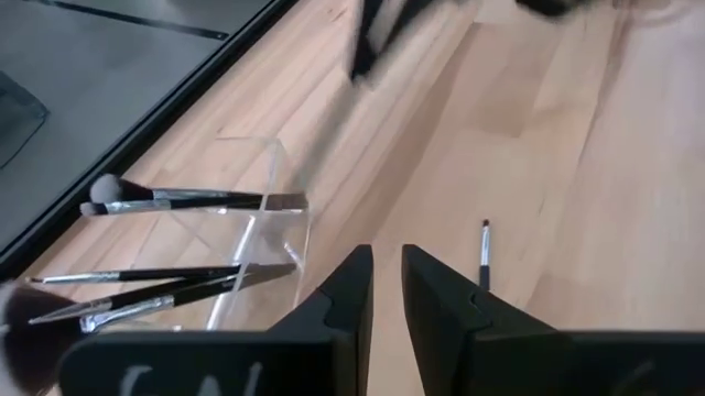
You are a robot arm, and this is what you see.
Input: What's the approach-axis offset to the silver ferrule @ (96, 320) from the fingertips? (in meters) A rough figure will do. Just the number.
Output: 0.04
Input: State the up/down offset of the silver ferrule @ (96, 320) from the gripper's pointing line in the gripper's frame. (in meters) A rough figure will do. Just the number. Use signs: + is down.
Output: +0.05
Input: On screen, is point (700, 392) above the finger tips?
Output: no
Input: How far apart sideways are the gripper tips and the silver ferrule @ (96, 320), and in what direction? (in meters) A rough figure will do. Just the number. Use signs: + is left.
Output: +0.13
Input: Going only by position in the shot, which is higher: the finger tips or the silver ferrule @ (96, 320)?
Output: the finger tips
